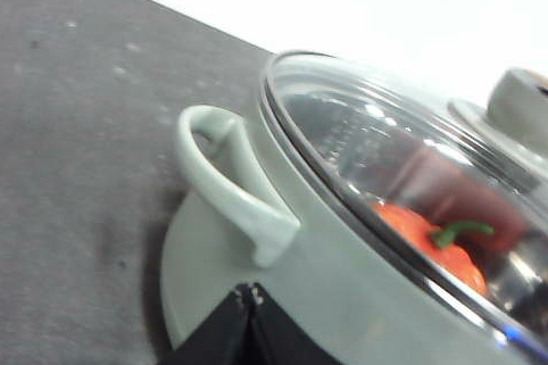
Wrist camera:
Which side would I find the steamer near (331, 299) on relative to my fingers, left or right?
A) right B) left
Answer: A
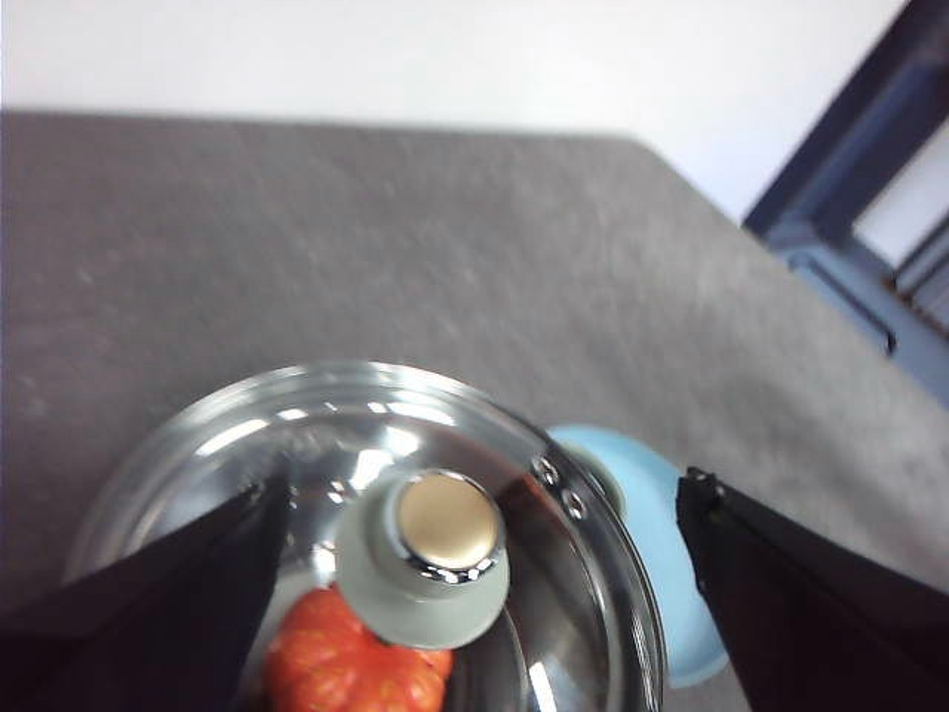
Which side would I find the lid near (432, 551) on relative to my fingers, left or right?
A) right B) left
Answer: B
